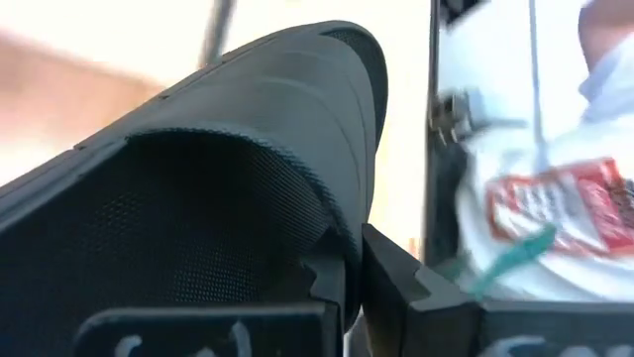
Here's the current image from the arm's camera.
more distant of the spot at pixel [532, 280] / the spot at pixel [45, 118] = spot at pixel [532, 280]
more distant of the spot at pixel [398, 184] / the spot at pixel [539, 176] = spot at pixel [539, 176]
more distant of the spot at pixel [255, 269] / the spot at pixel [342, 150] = spot at pixel [255, 269]
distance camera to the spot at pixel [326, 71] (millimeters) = 128
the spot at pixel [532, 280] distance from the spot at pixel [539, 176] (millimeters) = 226
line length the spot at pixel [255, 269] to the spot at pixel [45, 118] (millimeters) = 271
